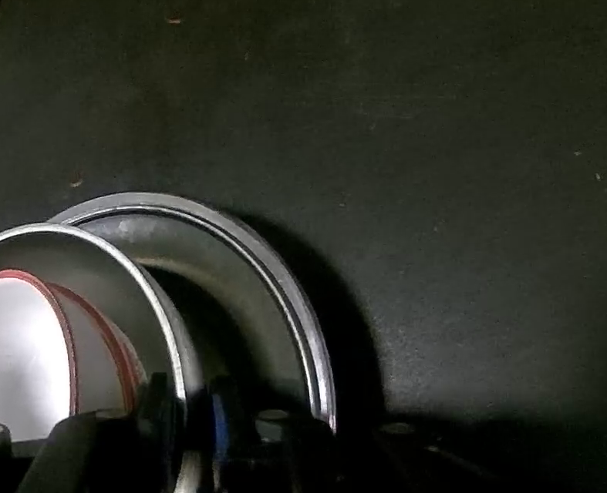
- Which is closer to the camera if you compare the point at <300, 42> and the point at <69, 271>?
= point at <69, 271>
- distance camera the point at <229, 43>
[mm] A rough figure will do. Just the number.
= 246
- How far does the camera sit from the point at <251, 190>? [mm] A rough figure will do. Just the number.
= 216
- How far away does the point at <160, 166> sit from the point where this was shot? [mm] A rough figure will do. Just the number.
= 235
